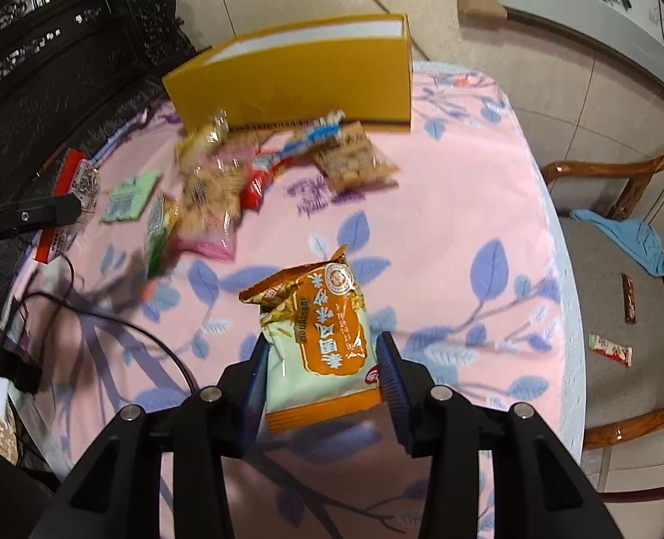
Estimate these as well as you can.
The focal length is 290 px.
- If you stretched a string from the spot at pixel (436, 86) straight to the spot at pixel (505, 92), how long would it be? Tell me briefly.
- 8.9 inches
- Is it the pink leaf-print tablecloth at (447, 224) or the spot at pixel (521, 426) that's closer to the camera? Tell me briefly. Not visible? Then just say "absent".
- The spot at pixel (521, 426) is nearer the lens.
- Which of these is closer to the viewer: the spot at pixel (531, 320) or the spot at pixel (512, 77)? Tell me briefly.
- That would be the spot at pixel (531, 320).
